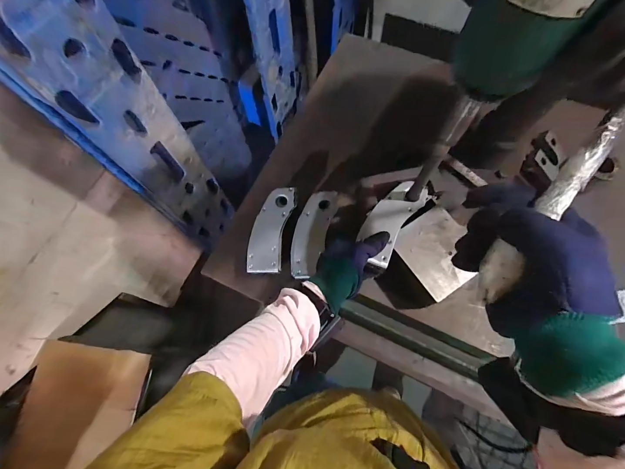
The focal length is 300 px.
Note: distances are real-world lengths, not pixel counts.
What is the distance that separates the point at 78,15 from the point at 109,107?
118 millimetres

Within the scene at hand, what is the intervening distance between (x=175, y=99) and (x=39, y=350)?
0.675m

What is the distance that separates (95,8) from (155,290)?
90.3cm

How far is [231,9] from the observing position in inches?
28.34

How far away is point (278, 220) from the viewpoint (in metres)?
0.595

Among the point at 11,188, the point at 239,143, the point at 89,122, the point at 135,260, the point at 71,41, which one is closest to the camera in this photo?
the point at 71,41

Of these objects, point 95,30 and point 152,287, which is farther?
point 152,287

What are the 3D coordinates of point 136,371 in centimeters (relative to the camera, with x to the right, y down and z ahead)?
(-42.0, 32.5, 71.3)

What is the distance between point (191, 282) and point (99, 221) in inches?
21.89

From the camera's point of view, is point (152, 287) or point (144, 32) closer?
point (144, 32)

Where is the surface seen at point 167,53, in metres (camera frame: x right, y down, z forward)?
(-0.313, -0.390, 0.646)

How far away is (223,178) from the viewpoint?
1.071m

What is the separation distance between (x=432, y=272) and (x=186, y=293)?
1080 mm

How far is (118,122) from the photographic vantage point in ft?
1.606

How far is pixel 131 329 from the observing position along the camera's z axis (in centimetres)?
123.1

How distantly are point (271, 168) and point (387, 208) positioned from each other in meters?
0.325

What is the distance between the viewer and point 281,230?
591 millimetres

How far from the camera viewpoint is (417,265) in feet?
1.577

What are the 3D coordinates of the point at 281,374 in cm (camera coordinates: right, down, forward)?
(-3.9, 17.9, 38.4)

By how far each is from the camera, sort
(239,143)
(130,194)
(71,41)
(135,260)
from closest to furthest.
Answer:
(71,41)
(130,194)
(135,260)
(239,143)

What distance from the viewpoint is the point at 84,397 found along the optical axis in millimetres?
668

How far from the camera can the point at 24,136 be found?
1.803ft

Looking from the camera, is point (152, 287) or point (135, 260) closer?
point (135, 260)
